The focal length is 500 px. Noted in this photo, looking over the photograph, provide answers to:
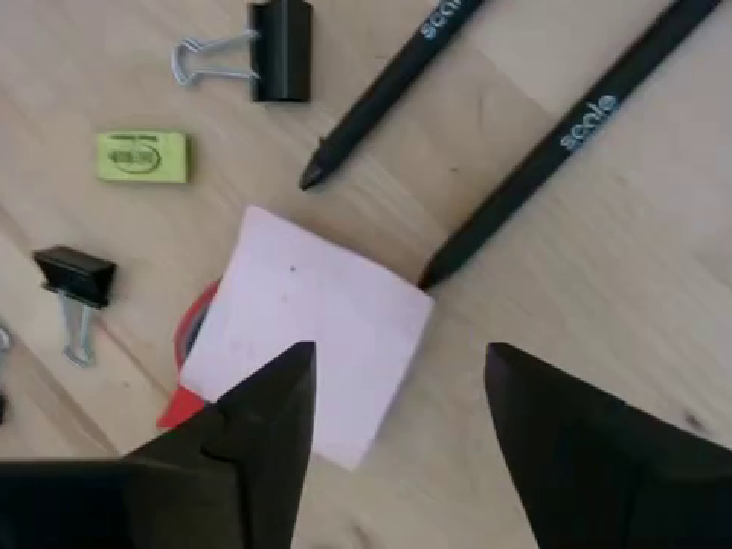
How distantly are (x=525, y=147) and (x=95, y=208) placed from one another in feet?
0.58

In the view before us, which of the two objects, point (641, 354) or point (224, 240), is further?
point (224, 240)

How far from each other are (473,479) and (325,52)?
0.16 meters

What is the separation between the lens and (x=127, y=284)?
0.701 ft

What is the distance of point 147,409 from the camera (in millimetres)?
224

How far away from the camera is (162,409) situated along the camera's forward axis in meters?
0.22

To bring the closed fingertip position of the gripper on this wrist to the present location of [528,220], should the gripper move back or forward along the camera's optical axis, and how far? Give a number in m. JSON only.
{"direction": "forward", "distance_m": 0.052}

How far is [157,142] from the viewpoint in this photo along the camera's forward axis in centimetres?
19.1

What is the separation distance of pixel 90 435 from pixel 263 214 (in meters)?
0.15

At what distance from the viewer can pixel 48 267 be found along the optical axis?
0.21 meters

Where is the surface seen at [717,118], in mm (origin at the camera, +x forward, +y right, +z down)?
(141, 99, -44)

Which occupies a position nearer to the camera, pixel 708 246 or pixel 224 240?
pixel 708 246

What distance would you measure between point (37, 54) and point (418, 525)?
0.25 metres

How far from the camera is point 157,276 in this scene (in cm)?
20.8

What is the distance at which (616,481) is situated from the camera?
0.205 ft

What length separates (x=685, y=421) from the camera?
0.517ft

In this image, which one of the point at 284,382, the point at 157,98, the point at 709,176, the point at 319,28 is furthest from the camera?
the point at 157,98

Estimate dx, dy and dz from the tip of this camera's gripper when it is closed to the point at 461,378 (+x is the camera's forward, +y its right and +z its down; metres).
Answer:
(0.068, 0.026, 0.018)

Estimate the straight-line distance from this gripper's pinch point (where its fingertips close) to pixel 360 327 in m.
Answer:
0.07

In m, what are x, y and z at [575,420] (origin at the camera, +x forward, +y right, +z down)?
(0.071, 0.030, 0.021)

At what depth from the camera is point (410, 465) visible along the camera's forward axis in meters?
0.19

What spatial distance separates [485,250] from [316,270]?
2.30 inches

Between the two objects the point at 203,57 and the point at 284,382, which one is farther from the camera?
the point at 203,57

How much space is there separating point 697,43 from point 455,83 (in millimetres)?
67

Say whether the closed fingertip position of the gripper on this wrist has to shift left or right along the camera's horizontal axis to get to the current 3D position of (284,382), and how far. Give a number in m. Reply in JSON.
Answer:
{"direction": "left", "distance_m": 0.021}

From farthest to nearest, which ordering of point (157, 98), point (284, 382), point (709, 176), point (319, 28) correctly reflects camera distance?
point (157, 98) > point (319, 28) > point (709, 176) > point (284, 382)

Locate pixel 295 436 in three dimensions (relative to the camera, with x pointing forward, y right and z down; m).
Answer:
(0.082, -0.012, 0.027)
